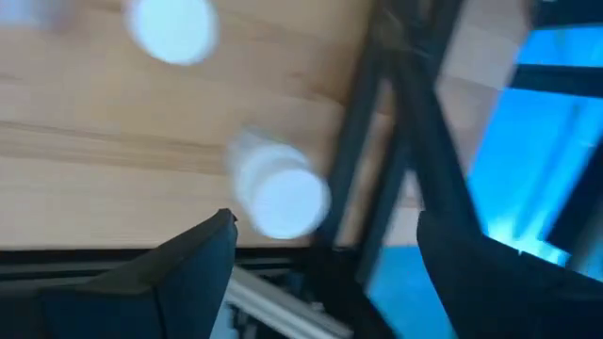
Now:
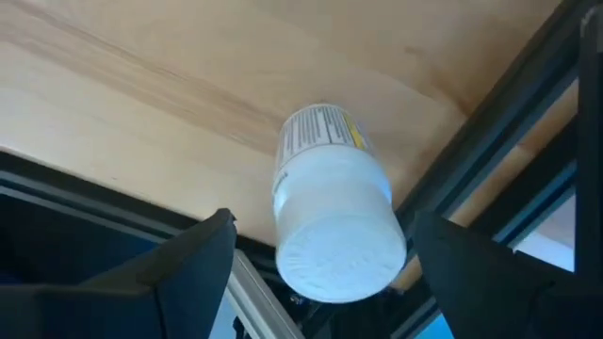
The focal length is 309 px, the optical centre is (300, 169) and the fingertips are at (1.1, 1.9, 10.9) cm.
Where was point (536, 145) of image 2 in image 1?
[389, 109]
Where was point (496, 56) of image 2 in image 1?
[342, 63]
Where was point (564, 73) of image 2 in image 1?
[380, 71]
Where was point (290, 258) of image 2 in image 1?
[262, 216]
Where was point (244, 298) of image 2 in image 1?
[248, 292]
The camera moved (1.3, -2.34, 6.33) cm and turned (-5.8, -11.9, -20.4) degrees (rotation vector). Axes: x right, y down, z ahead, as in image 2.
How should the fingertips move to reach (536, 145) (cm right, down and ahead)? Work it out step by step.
Match in image 1: (389, 109)
Lens distortion: small
Corrected for the turn = (389, 109) rotated by (5.8, 11.9, 20.4) degrees = (489, 121)
Parallax in x = 489 - 536 = -47 px
Pixels from centre = 489 - 300 = 189 px
Depth = (focal length * move right - pixels from centre * move ahead) / parallax = (309 * 1.3 - 189 * 6.33) / (-47) = (401.7 - 1196.37) / (-47) = -794.67 / (-47) = 16.9 cm
Right of the camera ≈ 13.1 cm
Down from the camera ≈ -1.4 cm
From the fingertips = (right, down, depth) - fingertips = (13.1, -1.4, 16.9) - (1.1, 1.9, 10.9) = (12.0, -3.3, 6.0) cm
Would closing now pinch that exact spot? no
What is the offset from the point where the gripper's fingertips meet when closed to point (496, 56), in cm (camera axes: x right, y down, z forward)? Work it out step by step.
Match in image 1: (342, 63)
Lens distortion: small
Corrected for the turn = (342, 63) rotated by (5.8, 11.9, 20.4) degrees = (457, 55)
Parallax in x = 457 - 496 = -39 px
Pixels from centre = 457 - 300 = 157 px
Depth = (focal length * move right - pixels from centre * move ahead) / parallax = (309 * 1.3 - 157 * 6.33) / (-39) = (401.7 - 993.81) / (-39) = -592.11 / (-39) = 15.2 cm
Right of the camera ≈ 9.7 cm
Down from the camera ≈ -5.7 cm
From the fingertips = (right, down, depth) - fingertips = (9.7, -5.7, 15.2) - (1.1, 1.9, 10.9) = (8.6, -7.6, 4.3) cm
Would closing now pinch that exact spot? no
